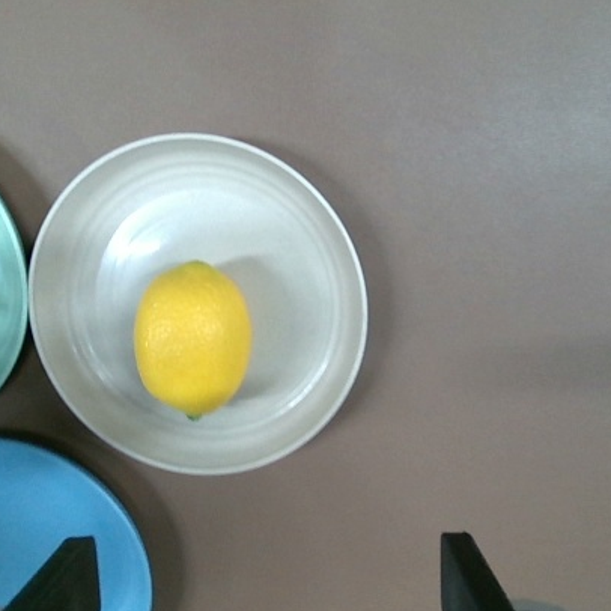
wrist cam up-down from the gripper axis to the lemon: Up 0.05 m.
TCP to the plate at <166, 200> along tool axis: 0.19 m.
gripper lateral delta to the lemon: Left 0.05 m.
the plate at <166, 200> left/right from fingers: Left 0.07 m.
the lemon depth along approach from the fingertips: 0.13 m.
